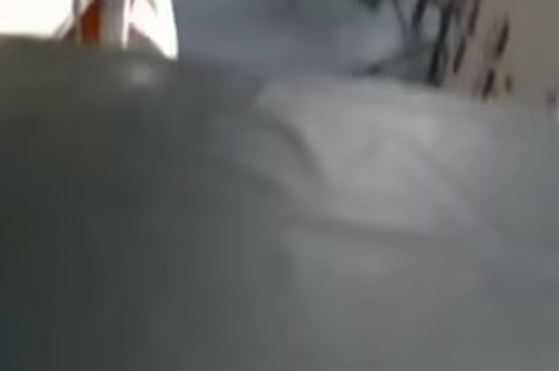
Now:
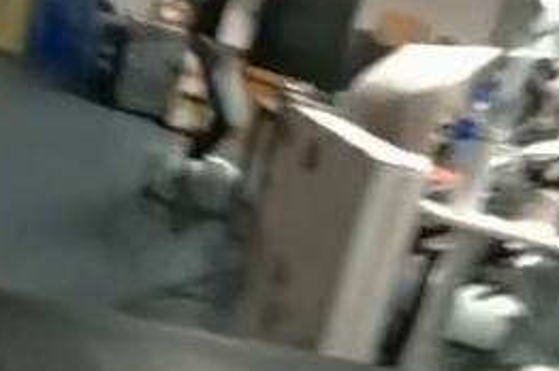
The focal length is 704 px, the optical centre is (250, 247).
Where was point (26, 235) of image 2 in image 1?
[221, 23]
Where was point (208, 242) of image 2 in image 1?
[403, 15]
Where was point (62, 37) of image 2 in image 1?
out of view
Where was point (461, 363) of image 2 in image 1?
out of view
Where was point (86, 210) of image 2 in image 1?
out of view
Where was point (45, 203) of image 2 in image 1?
out of view
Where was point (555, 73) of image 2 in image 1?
out of view
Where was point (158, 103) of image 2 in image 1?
out of view
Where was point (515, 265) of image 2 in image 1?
out of view
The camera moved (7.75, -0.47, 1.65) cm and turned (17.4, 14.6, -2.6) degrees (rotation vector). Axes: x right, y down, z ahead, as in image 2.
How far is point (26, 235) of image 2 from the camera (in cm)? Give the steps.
Match in image 1: (221, 23)
Lens distortion: small
Without the rotation = (221, 23) rotated by (-17.4, -14.6, 2.6) degrees = (46, 235)
Parallax in x = 46 − 26 = 20 px
Pixels from centre = 46 − 250 = -204 px
Depth = (focal length × move right − pixels from centre × move ahead) ÷ parallax = (704 × 7.75 − (-204) × 1.65) ÷ 20 = (5456 − (-336.6)) ÷ 20 = 5792.6 ÷ 20 = 289.6 cm
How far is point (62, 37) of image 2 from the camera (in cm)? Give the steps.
Match in image 1: out of view, so can't triangulate
Estimated depth ≈ 737.2 cm
